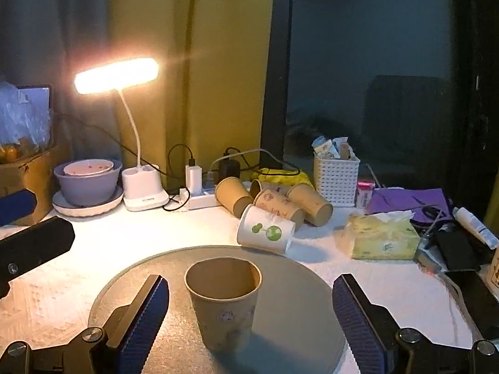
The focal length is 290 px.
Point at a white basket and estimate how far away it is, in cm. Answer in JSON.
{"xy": [335, 176], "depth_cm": 62.8}
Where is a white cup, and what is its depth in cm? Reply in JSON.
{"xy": [263, 230], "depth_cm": 44.6}
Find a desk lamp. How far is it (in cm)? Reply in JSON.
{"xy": [145, 193], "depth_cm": 62.4}
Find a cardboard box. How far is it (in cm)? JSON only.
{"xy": [35, 176], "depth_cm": 45.8}
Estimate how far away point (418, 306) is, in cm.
32.5
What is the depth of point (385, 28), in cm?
72.2
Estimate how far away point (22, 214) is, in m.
0.152
